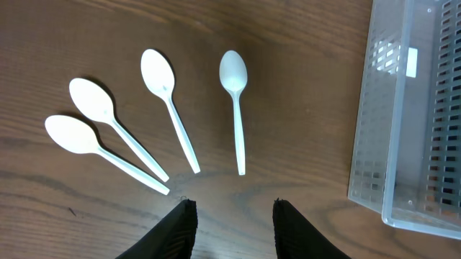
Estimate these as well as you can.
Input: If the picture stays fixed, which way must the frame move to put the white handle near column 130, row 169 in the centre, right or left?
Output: Left
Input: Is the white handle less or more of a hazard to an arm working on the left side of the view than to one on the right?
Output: More
